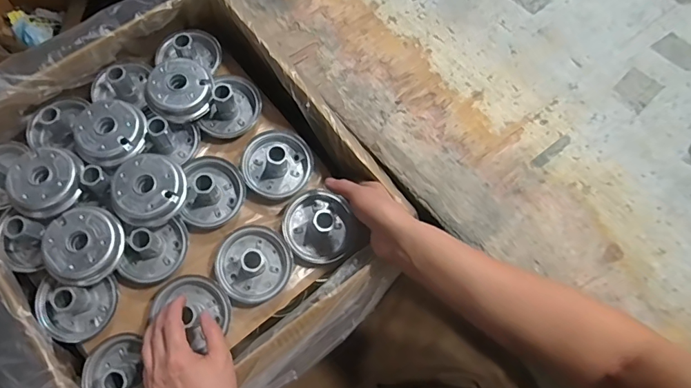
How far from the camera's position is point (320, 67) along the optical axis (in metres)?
0.606

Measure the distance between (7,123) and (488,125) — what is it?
2.080 feet

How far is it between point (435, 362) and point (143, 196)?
424mm

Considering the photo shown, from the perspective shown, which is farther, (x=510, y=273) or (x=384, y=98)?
(x=384, y=98)

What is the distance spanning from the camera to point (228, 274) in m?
0.534

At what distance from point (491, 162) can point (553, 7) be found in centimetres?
29.0

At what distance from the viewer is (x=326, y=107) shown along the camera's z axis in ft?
1.816

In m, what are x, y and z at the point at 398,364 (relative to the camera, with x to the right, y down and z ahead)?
(0.070, 0.237, 0.626)

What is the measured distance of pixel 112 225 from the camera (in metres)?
0.483

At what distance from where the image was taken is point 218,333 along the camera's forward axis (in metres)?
0.448

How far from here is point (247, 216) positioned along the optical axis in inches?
22.23

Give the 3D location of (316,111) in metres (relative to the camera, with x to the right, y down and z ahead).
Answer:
(-0.039, -0.103, 0.554)

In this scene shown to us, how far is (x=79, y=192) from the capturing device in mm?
512

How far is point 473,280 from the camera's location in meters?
0.439

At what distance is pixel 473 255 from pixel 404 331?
0.784 feet

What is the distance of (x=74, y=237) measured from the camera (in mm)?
473

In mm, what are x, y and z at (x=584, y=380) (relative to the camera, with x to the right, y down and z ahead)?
(196, 157, 399)

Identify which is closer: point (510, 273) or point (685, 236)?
point (510, 273)

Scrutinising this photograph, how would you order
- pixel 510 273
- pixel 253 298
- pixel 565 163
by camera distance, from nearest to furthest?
1. pixel 510 273
2. pixel 253 298
3. pixel 565 163

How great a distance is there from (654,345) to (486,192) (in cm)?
22.9

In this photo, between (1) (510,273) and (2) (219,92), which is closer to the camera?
(1) (510,273)

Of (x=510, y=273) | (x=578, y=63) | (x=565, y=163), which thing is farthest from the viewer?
(x=578, y=63)

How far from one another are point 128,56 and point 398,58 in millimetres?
386
